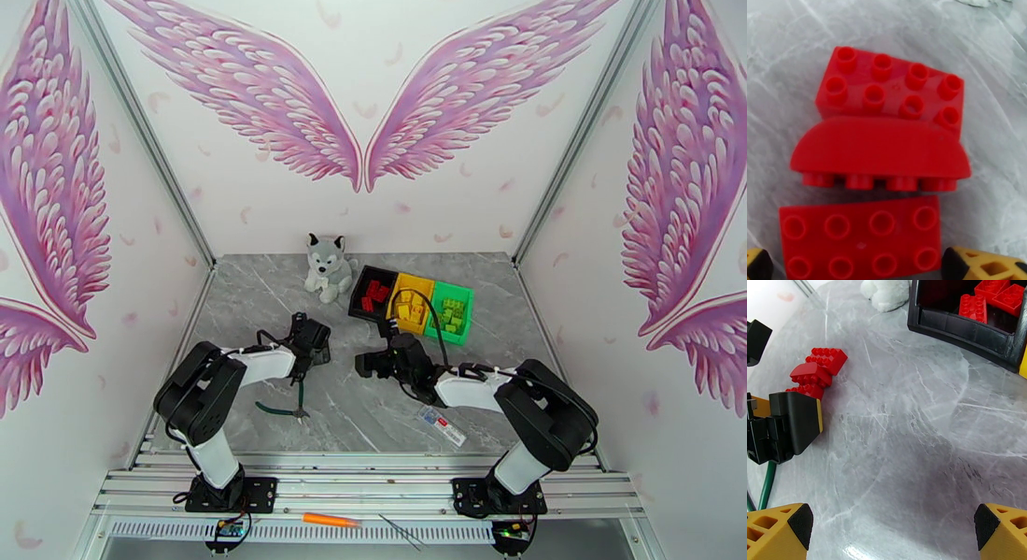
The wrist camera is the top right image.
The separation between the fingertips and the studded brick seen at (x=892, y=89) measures 3.0 inches.
